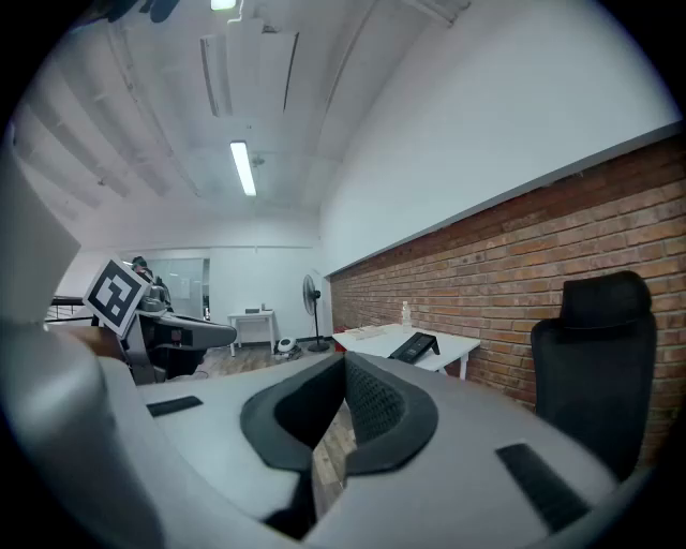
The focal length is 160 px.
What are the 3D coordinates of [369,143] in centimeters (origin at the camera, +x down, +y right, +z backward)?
(-140.7, 26.5, -146.2)

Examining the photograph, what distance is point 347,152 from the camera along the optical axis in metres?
2.044

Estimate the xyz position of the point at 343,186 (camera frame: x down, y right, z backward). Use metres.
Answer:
(-1.302, -0.017, -2.239)

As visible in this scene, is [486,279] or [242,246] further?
[242,246]

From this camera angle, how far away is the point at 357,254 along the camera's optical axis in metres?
1.878

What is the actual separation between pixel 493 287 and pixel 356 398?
0.931m

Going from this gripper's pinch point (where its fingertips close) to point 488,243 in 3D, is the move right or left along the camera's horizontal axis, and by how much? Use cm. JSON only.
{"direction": "right", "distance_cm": 75.0}

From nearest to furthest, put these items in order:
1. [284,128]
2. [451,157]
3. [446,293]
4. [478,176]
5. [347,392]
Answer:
[347,392] < [478,176] < [451,157] < [446,293] < [284,128]

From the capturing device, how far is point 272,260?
3.414 m

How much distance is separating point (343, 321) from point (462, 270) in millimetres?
2292

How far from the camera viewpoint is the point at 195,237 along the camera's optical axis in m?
2.887

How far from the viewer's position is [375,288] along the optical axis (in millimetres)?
1787

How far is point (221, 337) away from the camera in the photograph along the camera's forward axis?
0.553 ft

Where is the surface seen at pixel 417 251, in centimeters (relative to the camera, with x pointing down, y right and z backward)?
(-17.0, 56.0, -117.9)

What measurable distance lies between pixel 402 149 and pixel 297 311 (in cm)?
335.8

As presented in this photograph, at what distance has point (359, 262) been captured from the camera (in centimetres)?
203.2

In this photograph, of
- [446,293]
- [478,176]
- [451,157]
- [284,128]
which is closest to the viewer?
[478,176]

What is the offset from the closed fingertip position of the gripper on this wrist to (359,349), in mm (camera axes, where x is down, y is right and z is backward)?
(378, 92, -765)

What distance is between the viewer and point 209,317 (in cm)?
290.1

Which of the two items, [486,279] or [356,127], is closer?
[486,279]

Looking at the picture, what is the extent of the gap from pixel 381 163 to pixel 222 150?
245.6 centimetres

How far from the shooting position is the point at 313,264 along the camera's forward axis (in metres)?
3.671

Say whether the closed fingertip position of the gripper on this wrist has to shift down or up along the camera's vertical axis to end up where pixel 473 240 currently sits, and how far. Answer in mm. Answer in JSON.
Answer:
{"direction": "up", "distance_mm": 235}

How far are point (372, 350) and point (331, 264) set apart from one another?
7.094ft

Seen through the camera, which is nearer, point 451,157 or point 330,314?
point 451,157

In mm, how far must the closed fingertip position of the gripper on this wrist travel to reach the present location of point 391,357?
681

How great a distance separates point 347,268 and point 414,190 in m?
1.741
